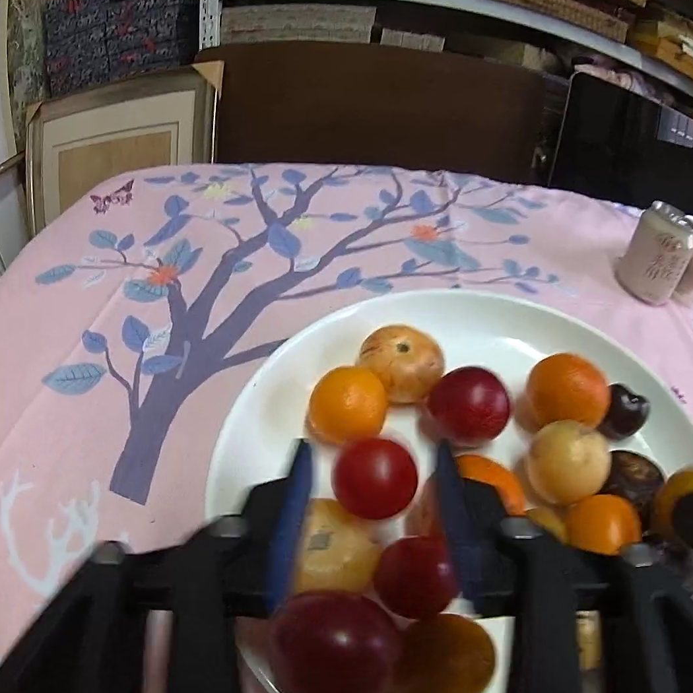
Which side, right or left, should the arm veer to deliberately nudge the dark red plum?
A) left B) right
B
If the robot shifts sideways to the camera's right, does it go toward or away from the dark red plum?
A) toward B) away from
A
